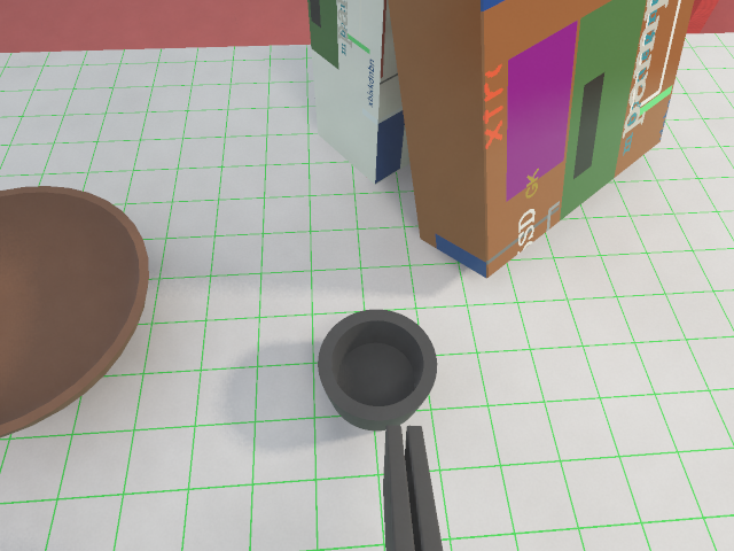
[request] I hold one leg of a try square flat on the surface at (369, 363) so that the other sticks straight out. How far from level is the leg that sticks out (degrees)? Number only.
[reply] 90
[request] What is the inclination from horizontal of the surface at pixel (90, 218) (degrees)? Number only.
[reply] 61
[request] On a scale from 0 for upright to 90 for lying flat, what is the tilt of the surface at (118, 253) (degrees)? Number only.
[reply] 37
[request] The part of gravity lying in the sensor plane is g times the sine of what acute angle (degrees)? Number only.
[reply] 33
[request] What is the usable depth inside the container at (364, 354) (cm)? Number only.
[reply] 1.3
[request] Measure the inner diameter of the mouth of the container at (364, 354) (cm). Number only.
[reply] 2.9
